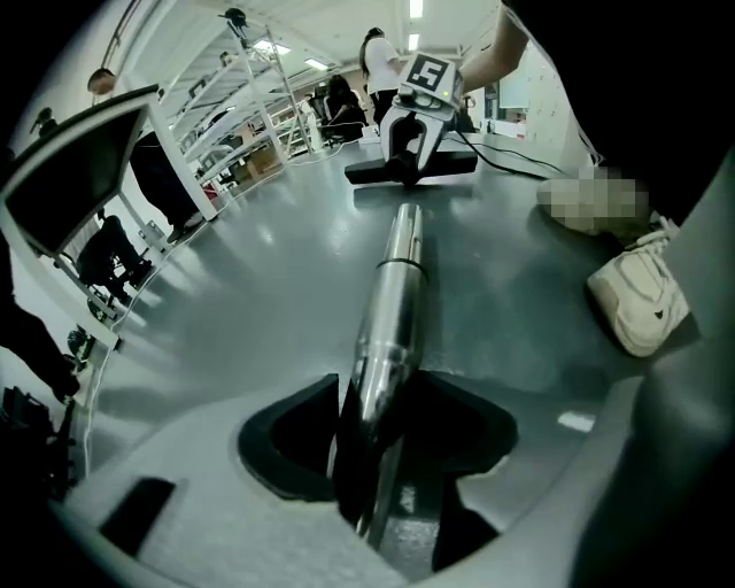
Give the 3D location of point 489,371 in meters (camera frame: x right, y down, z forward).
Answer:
(0.090, 0.061, 0.110)

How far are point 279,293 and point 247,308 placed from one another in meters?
0.05

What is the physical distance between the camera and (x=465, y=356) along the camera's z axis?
0.12 m

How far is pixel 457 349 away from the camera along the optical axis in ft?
0.41

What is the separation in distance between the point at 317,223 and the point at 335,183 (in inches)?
8.95

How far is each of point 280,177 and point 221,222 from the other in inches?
16.64

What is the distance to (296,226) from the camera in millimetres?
319

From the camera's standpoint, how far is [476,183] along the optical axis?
0.950 feet

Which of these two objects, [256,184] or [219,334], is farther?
[256,184]

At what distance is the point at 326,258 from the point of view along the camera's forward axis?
0.766ft

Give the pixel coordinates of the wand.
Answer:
(396, 286)

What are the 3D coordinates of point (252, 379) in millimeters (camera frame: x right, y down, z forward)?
(-121, 89, 144)

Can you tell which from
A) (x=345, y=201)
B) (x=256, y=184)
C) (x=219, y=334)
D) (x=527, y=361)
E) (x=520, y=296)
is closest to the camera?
(x=527, y=361)

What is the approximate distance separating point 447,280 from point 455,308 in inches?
1.32

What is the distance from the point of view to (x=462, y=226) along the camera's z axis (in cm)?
21.6

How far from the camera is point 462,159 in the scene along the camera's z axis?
0.827 feet

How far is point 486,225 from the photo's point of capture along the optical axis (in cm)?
20.8

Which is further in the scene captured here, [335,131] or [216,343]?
[335,131]
